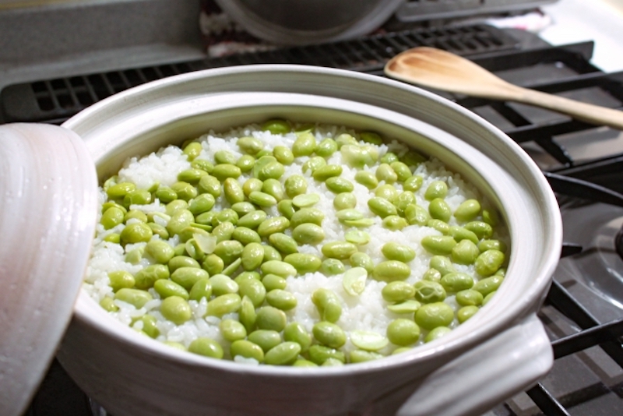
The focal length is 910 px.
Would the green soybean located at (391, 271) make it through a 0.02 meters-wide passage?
Yep
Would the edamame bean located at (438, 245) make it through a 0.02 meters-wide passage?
Yep
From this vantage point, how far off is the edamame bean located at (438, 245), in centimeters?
It's about 39.8 centimeters away.
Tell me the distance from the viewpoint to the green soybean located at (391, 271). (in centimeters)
38.3 centimeters or so.
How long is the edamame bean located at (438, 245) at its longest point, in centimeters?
That's around 1.5 centimeters.
